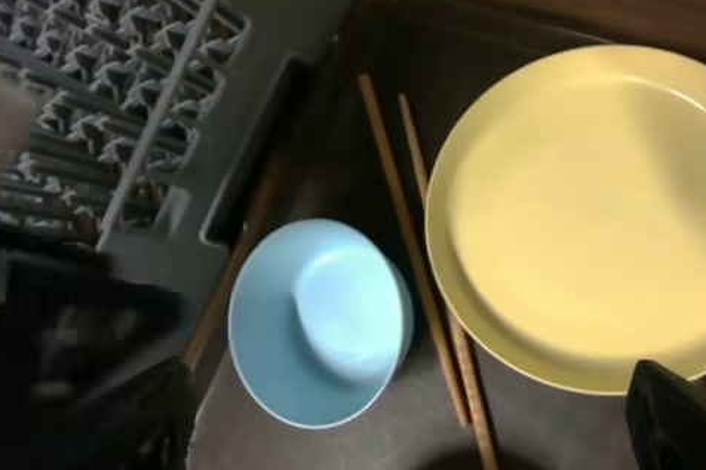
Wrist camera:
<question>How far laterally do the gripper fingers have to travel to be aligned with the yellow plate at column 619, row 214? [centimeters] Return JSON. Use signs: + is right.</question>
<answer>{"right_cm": 11.9}</answer>
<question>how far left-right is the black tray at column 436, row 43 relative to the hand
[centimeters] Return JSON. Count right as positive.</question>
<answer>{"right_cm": 2.0}</answer>
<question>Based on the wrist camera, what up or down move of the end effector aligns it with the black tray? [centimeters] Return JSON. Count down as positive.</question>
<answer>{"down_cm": -4.7}</answer>
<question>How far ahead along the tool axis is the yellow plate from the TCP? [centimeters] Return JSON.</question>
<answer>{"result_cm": 17.7}</answer>
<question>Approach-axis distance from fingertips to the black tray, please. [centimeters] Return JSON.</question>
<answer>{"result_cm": 28.3}</answer>
